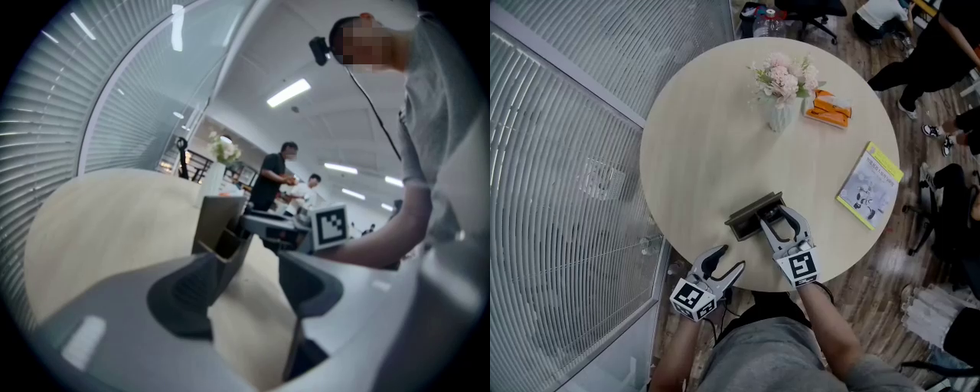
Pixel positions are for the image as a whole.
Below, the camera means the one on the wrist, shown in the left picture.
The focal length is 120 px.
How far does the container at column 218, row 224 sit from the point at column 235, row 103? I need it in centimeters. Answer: 404.6 cm
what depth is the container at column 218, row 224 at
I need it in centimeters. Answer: 19.1 cm
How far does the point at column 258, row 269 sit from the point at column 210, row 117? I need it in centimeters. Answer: 376.7 cm
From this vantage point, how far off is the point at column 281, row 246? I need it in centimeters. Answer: 21.1 cm
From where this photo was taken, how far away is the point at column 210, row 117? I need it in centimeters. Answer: 289.2 cm
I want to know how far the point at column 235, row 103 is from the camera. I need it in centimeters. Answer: 299.4 cm
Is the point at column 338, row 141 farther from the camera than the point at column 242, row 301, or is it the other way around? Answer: the point at column 338, row 141
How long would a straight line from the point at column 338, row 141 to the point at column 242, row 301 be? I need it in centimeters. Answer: 463.6 cm
